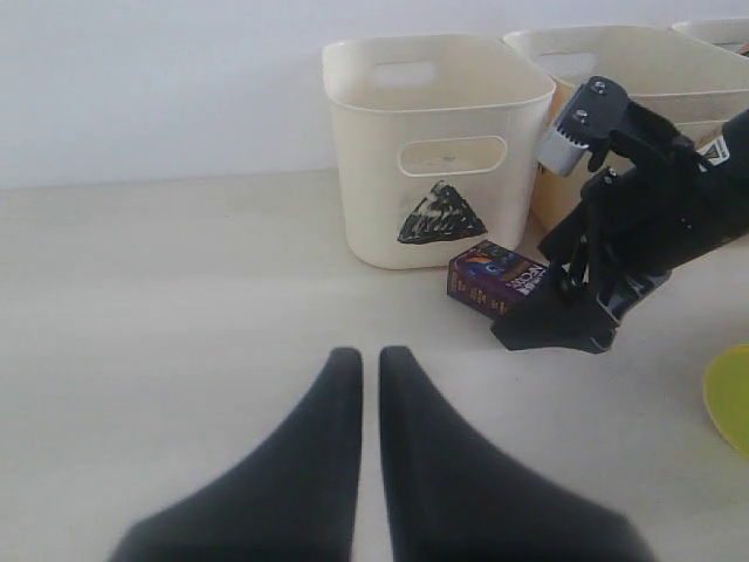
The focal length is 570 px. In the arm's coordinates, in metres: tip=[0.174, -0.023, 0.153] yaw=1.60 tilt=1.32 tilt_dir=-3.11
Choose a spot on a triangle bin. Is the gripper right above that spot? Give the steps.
Triangle bin: at (375, 176)
Spot straight below the gripper: below the picture
Offset right in the picture ≈ 0.001 m
Offset up in the picture ≈ 0.307 m
Picture right, in the arm's axes = (cos(yaw), sin(yaw)) = (cos(1.60), sin(1.60)) = (-0.029, 1.000)
Picture up, in the arm's axes = (-sin(yaw), cos(yaw)) = (-1.000, -0.029)
Move = offset right · picture right + offset up · picture up = 0.001 · (-0.029, 1.000) + 0.307 · (-1.000, -0.029) = (-0.307, -0.008) m
Target = tip + move = (0.174, -0.023) + (-0.307, -0.008) = (-0.133, -0.031) m
Length of the move = √((-0.307)² + (-0.008)²) = 0.307 m
Lined up (within 0.02 m)? 0.307 ≥ 0.02, so no
